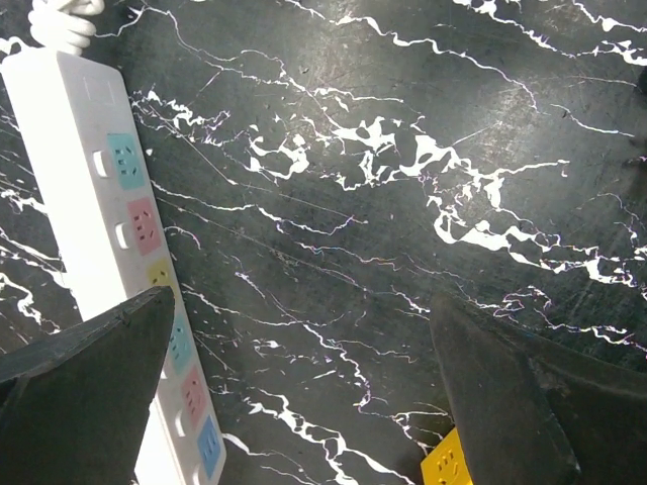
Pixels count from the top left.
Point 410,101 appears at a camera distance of 11 in.
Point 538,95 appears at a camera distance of 11 in.
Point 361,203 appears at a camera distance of 12 in.
